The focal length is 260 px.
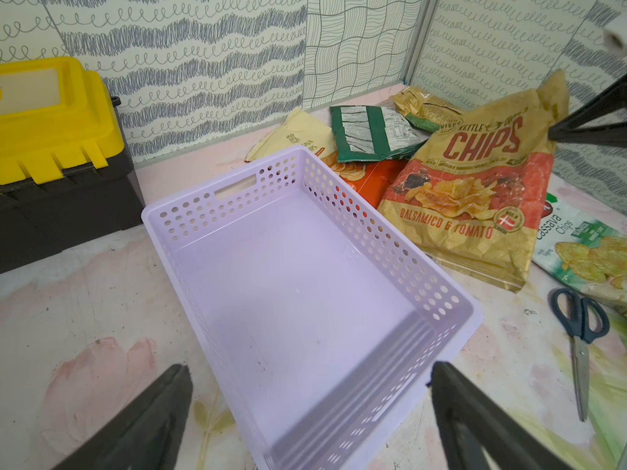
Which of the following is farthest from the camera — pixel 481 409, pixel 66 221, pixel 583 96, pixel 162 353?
pixel 583 96

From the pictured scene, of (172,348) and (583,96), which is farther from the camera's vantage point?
(583,96)

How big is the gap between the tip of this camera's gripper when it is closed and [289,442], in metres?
0.237

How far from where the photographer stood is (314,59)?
2.002 feet

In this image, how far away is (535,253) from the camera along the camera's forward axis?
447 millimetres

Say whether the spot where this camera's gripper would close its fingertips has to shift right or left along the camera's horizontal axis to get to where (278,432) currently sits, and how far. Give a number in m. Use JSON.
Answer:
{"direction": "left", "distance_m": 0.037}

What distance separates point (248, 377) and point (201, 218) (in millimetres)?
214

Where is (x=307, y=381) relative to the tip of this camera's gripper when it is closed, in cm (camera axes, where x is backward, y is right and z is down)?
(-21.3, -0.6, 11.1)

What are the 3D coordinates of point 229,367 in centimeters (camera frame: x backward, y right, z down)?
(-31.1, -9.8, 14.5)

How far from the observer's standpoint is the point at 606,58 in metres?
0.504

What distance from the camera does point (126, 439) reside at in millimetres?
65

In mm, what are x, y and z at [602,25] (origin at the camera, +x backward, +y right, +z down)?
(-492, 542, -369)

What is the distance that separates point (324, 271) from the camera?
0.392 meters

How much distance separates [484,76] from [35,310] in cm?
99.0

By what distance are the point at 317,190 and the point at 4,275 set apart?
1.466 feet

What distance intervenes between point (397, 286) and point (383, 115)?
16.24 inches

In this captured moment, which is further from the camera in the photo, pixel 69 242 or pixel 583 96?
pixel 583 96

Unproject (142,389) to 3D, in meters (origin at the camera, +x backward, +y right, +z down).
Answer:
(-0.291, -0.188, 0.158)

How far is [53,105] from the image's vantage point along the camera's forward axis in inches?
11.01

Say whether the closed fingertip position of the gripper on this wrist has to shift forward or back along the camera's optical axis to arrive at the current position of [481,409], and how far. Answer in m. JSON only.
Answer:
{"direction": "back", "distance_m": 0.024}

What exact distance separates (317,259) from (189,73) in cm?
39.5

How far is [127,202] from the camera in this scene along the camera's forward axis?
0.372 m

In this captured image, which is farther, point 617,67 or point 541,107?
point 617,67

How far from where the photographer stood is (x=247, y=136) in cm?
57.7

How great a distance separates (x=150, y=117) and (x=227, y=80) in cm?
16.0

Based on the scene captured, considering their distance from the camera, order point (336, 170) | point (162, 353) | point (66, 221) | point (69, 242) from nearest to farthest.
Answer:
point (162, 353), point (66, 221), point (69, 242), point (336, 170)

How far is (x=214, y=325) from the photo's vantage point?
337mm
